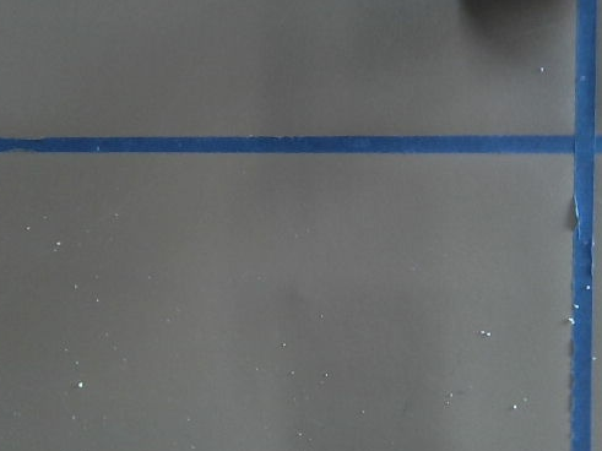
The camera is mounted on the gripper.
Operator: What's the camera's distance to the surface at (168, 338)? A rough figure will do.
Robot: 353 mm, roughly.
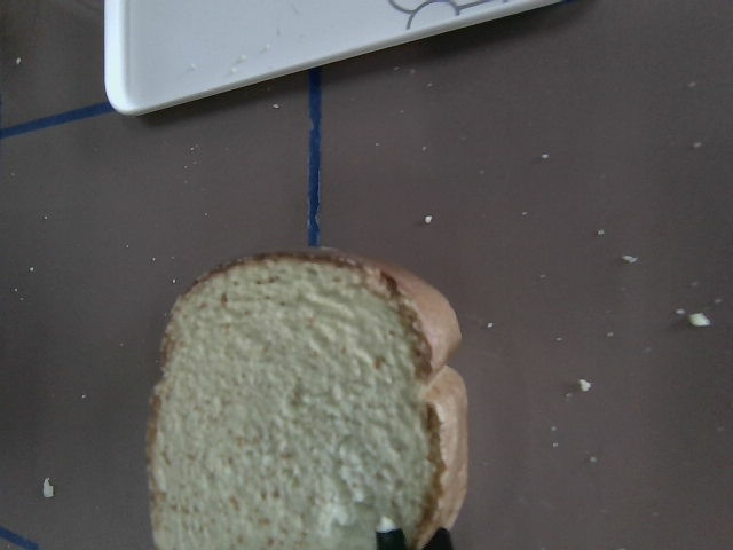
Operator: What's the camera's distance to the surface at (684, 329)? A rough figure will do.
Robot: 236 mm, roughly.
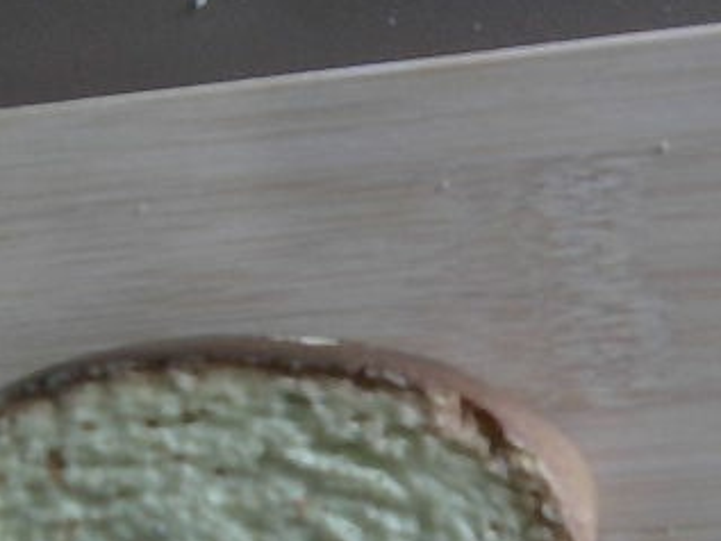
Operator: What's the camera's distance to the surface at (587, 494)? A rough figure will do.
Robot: 143 mm, roughly.
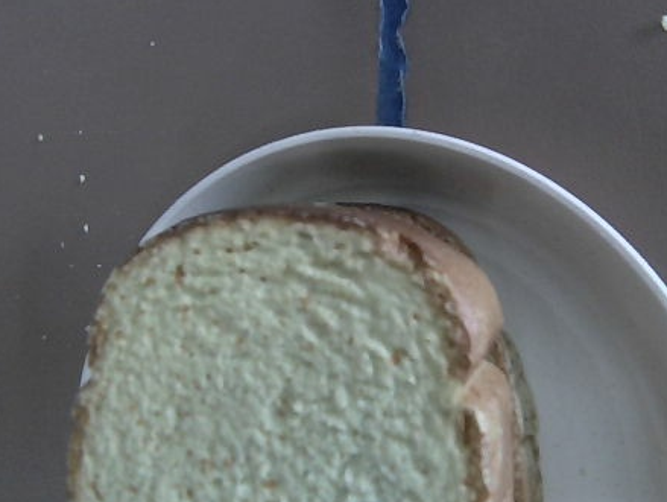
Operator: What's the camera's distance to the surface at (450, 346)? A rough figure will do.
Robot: 126 mm, roughly.
